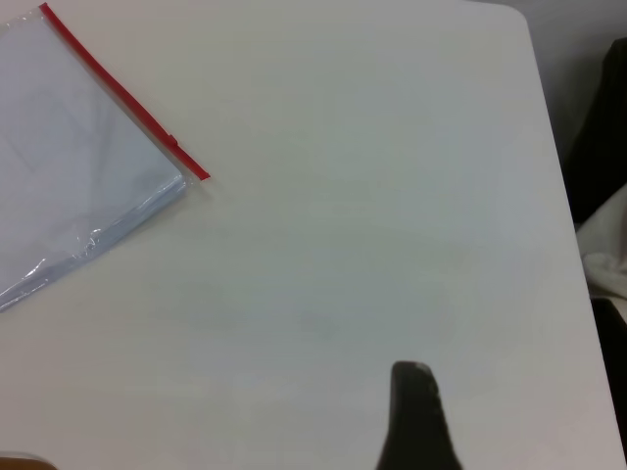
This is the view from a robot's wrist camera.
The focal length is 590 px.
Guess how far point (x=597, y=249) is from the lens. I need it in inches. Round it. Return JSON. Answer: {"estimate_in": 29}
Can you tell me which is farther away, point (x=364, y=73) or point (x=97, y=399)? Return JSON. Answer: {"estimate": "point (x=364, y=73)"}
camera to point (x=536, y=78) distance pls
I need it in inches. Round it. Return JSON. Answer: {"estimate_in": 26}
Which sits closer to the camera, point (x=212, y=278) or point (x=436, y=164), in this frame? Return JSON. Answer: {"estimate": "point (x=212, y=278)"}
